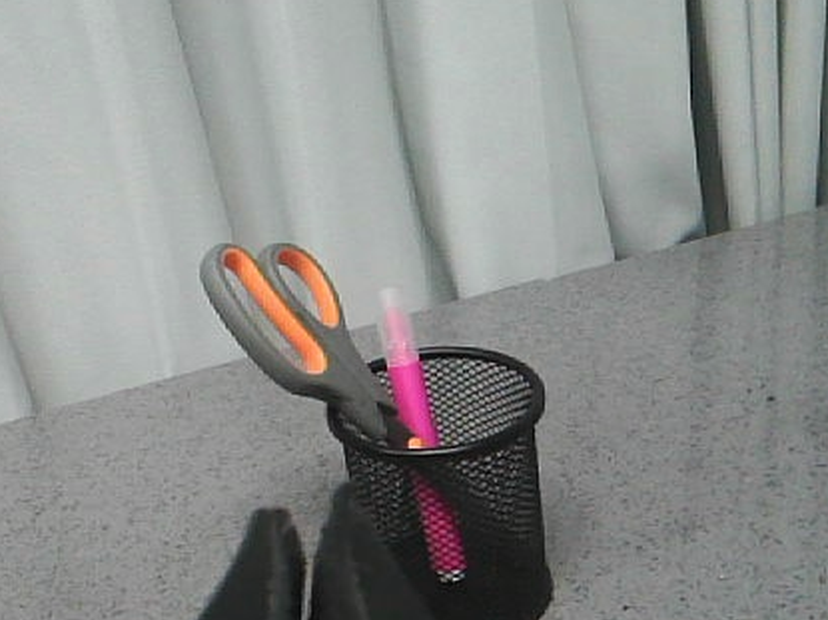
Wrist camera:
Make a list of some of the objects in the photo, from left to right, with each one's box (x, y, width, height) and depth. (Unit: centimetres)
- gray orange scissors: [202, 243, 215, 206], 40.0 cm
- pink highlighter: [379, 287, 88, 297], 42.0 cm

